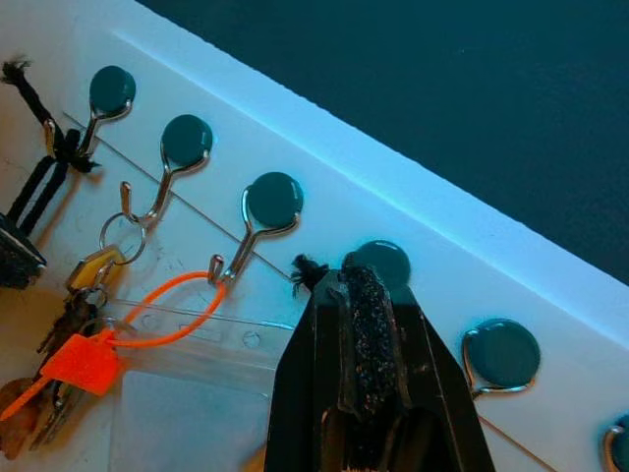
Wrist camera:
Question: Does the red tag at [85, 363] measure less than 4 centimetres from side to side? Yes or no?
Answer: Yes

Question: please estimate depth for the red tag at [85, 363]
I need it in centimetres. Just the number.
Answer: 13.2

